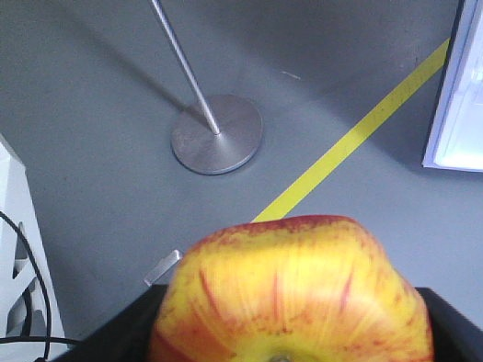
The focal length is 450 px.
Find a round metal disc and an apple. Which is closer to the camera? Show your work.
Round metal disc: pixel (209, 153), depth ~ 132.5 cm
Apple: pixel (291, 334), depth ~ 9.0 cm
Comparison: 9.0 < 132.5
Closer to the camera: apple
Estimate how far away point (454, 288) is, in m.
1.097
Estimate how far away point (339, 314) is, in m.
0.091
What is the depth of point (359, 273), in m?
0.094
